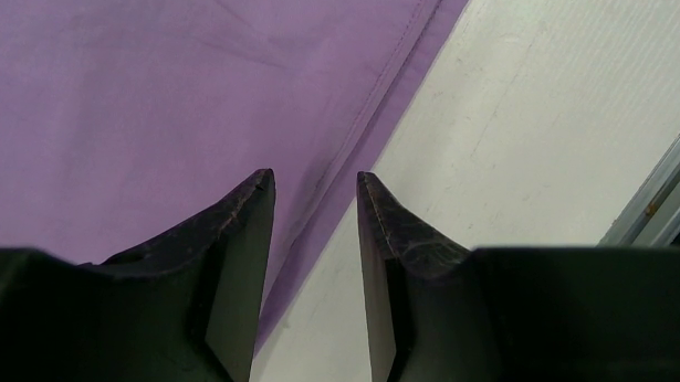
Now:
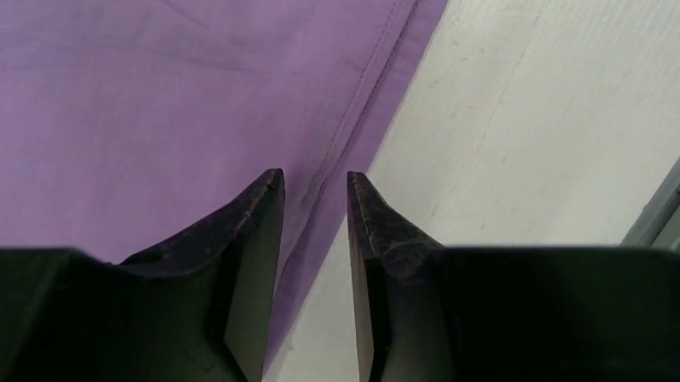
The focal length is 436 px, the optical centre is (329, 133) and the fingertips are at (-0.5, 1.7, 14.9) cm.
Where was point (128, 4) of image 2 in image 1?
[187, 1]
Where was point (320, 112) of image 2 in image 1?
[337, 110]
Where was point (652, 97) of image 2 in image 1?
[626, 123]
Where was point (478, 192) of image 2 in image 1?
[468, 195]
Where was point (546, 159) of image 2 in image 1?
[531, 169]
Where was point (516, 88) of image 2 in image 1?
[509, 104]
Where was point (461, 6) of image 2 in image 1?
[467, 29]
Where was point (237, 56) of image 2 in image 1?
[271, 53]
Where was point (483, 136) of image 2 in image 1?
[477, 143]
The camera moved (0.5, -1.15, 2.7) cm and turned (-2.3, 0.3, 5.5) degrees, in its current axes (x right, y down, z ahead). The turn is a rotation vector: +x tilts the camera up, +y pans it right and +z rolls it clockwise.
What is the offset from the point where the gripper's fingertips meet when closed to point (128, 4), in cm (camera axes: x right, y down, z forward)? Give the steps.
Match in image 1: (187, 1)
Lens distortion: small
With the camera's turn undone = (187, 1) rotated by (2.3, -0.3, -5.5) degrees = (170, -4)
Disparity in x = 170 - 128 = 42 px
Pixels from centre = 170 - 329 = -159 px
Depth = (focal length × move right - pixels from centre × move ahead) / disparity = (436 × 0.5 - (-159) × 2.7) / 42 = (218 - (-429.3)) / 42 = 647.3 / 42 = 15.4 cm
Right of the camera = (x - centre x) × depth / focal length = (128 - 329) × 15.4 / 436 = -7.1 cm
Down from the camera = (y - centre y) × depth / focal length = (4 - 133) × 15.4 / 436 = -4.6 cm
Offset = (right, down, depth) - fingertips = (-7.1, -4.6, 15.4) - (-0.5, 1.7, 14.9) = (-6.6, -6.3, 0.5) cm
Between the fingers? no
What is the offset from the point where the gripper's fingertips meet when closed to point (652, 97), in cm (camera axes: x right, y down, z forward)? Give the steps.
Match in image 1: (626, 123)
Lens distortion: small
With the camera's turn undone = (626, 123) rotated by (2.3, -0.3, -5.5) degrees = (620, 77)
Disparity in x = 620 - 652 = -32 px
Pixels from centre = 620 - 329 = 291 px
Depth = (focal length × move right - pixels from centre × move ahead) / disparity = (436 × 0.5 - 291 × 2.7) / (-32) = (218 - 785.7) / (-32) = -567.7 / (-32) = 17.7 cm
Right of the camera ≈ 13.3 cm
Down from the camera ≈ -1.5 cm
Offset = (right, down, depth) - fingertips = (13.3, -1.5, 17.7) - (-0.5, 1.7, 14.9) = (13.8, -3.2, 2.8) cm
Between the fingers? no
